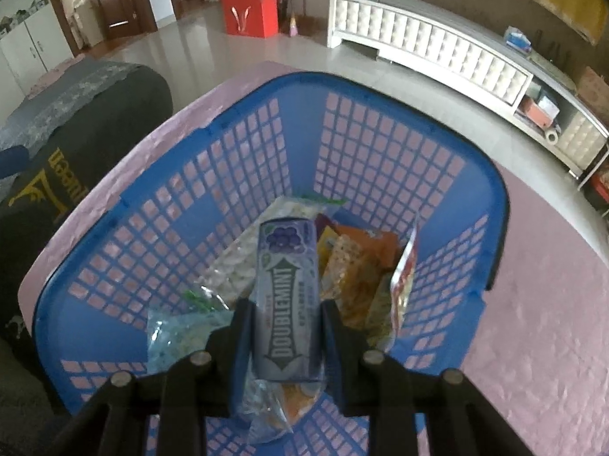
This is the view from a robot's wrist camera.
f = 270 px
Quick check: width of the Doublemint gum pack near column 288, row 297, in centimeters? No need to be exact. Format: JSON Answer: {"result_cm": 3}
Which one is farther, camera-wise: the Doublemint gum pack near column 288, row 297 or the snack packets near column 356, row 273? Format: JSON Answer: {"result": "snack packets"}
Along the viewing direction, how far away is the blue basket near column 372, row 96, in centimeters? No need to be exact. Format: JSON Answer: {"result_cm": 17}
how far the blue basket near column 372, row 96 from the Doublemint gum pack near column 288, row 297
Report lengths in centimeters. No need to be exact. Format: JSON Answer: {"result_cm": 15}
